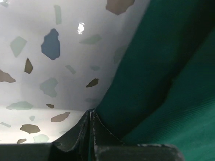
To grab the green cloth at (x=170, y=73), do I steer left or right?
right
